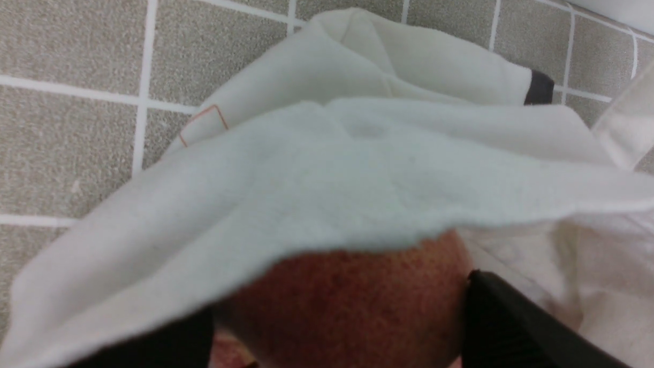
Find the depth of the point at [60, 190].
About 139 mm.
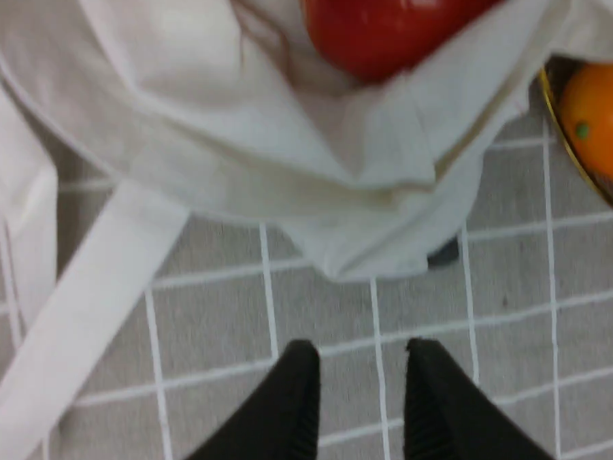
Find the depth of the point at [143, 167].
About 215 mm.
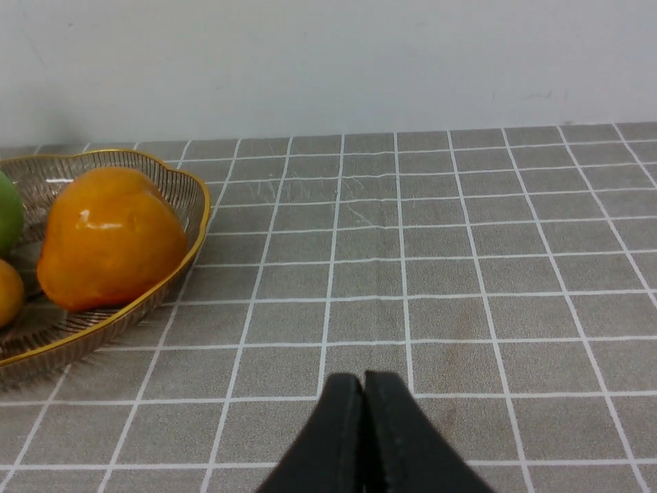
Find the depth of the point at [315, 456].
About 84 mm.
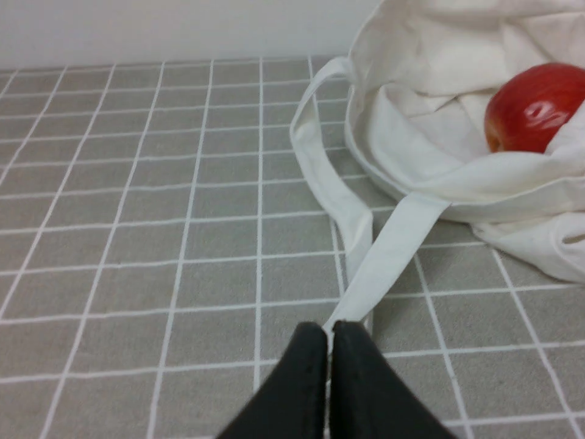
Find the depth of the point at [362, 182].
About 387 mm.
